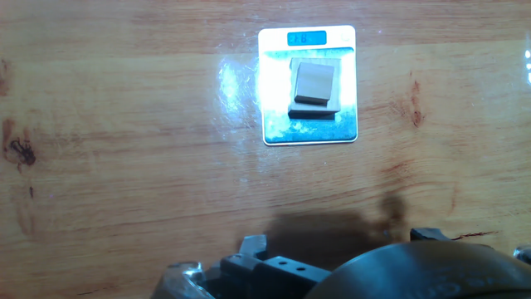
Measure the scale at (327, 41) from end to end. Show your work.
Actual span: about 12.7 cm
Edge pixels: (305, 27), (308, 143)
Span in pixels = sqrt((308 - 305)^2 + (143 - 27)^2) = 116 px
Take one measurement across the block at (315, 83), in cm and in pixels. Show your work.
Actual span: about 3.1 cm
Edge pixels: (296, 81), (331, 86)
Span in pixels = sqrt((331 - 296)^2 + (86 - 81)^2) = 35 px
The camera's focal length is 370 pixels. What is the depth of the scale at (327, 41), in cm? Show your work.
Distance = focal length * actual span / span in pixels = 370 * 12.7 / 116 = 40.5 cm
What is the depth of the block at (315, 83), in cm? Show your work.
Distance = focal length * actual span / span in pixels = 370 * 3.1 / 35 = 32.8 cm
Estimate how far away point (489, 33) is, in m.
0.42
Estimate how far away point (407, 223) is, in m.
0.43
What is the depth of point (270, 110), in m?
0.41
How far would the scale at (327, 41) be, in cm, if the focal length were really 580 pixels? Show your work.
Distance = focal length * actual span / span in pixels = 580 * 12.7 / 116 = 63.5 cm
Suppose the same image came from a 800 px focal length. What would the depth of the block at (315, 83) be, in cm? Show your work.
Distance = focal length * actual span / span in pixels = 800 * 3.1 / 35 = 70.9 cm
